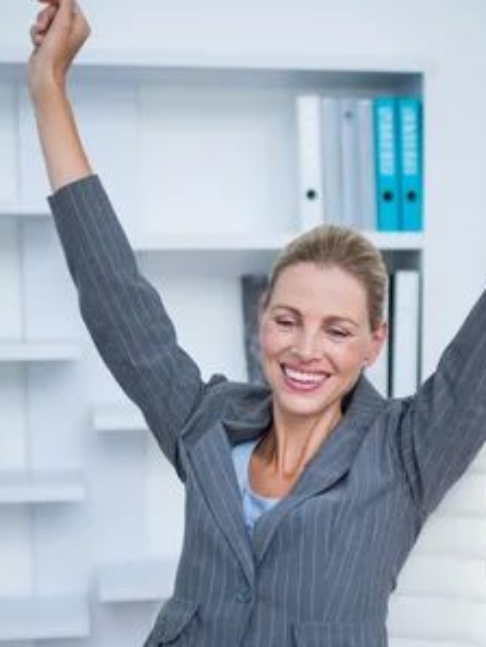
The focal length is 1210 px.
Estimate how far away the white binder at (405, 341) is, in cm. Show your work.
Opposite edges: (405, 269), (405, 397)
True size ≈ 31.1 cm
Size in pixels = 397 - 269 = 128 px
Distance from the camera = focal length · true size / size in pixels = 1210 · 31.1 / 128 = 294.0 cm
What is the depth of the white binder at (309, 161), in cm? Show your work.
Opposite edges: (308, 94), (311, 229)
True size ≈ 32.7 cm
Size in pixels = √((311 - 308)² + (229 - 94)²) = 135 px
Distance from the camera = focal length · true size / size in pixels = 1210 · 32.7 / 135 = 293.1 cm
